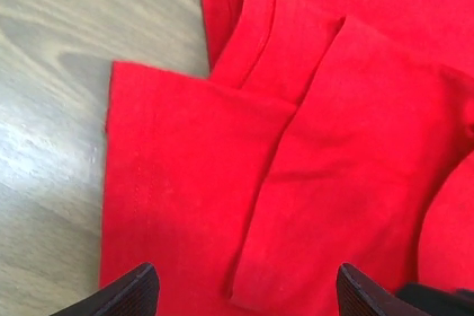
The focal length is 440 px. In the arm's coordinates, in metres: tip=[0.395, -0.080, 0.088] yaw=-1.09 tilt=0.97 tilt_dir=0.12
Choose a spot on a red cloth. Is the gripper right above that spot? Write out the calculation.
Red cloth: pixel (393, 121)
Going straight down, the gripper lands at: (184, 260)
Error right in the picture ≈ 0.119 m
Error up in the picture ≈ 0.077 m
Picture right, in the arm's axes = (cos(yaw), sin(yaw)) = (cos(-1.09), sin(-1.09)) = (0.462, -0.887)
Picture up, in the arm's axes = (-sin(yaw), cos(yaw)) = (0.887, 0.462)
Move = error right × picture right + error up × picture up = 0.119 × (0.462, -0.887) + 0.077 × (0.887, 0.462) = (0.123, -0.070) m
New position = tip + move = (0.395, -0.080) + (0.123, -0.070) = (0.518, -0.150) m
Distance to move = √(0.123² + (-0.070)²) = 0.142 m
Lined up (within 0.02 m)? 0.142 ≥ 0.02, so no
